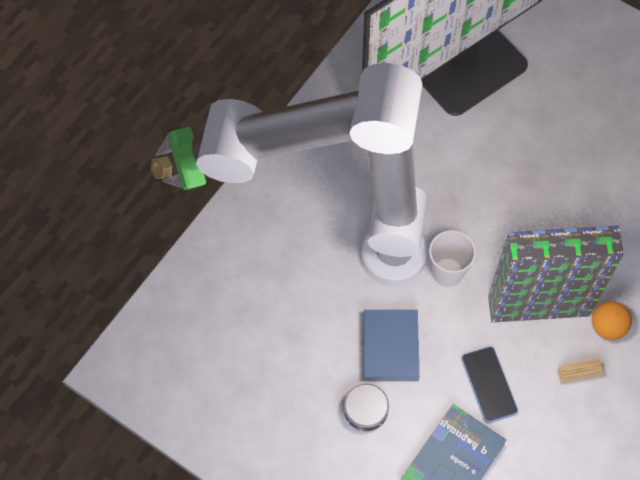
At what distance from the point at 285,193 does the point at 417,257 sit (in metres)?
0.31

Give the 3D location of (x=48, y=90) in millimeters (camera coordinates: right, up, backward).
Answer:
(-823, 453, -3567)

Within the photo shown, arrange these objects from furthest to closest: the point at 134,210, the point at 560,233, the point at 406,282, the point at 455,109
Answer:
1. the point at 134,210
2. the point at 455,109
3. the point at 406,282
4. the point at 560,233

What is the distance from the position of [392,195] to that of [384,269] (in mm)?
304

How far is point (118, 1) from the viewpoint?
3700mm

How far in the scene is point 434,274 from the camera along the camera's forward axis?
2.30 meters

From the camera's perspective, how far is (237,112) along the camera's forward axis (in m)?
1.95

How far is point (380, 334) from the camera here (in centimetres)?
225.6

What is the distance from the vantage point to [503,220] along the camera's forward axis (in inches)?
93.91

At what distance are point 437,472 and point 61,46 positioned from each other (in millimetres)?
2069

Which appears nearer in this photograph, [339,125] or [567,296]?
[339,125]

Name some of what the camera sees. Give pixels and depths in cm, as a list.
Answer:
- block (580, 371): 221.6 cm
- nut (161, 167): 216.0 cm

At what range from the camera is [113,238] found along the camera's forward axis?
335.9cm

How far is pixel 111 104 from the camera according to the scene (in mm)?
3544

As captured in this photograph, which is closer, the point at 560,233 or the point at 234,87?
the point at 560,233

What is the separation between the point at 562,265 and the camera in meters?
2.05

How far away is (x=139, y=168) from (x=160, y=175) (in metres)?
1.31

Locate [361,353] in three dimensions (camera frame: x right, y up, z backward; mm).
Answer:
(80, -219, -2271)
